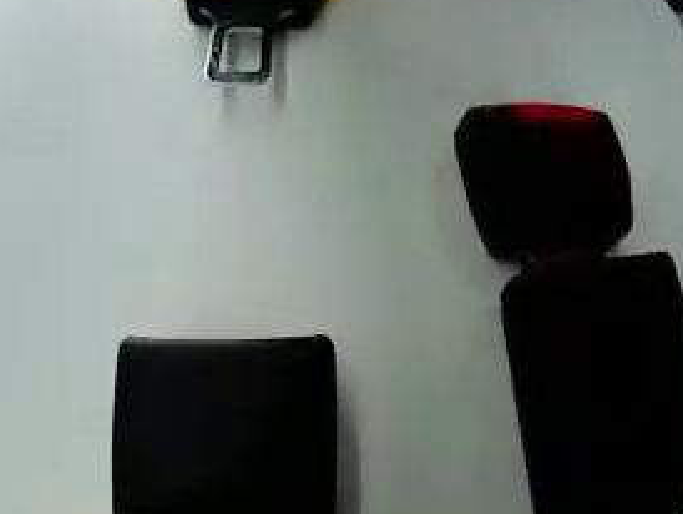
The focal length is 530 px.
[INFO] point (467, 23) depth: 201 mm
[INFO] distance from camera to point (397, 233): 157 mm
[INFO] point (397, 233) / point (415, 235) distance: 5 mm
[INFO] depth of point (599, 103): 190 mm
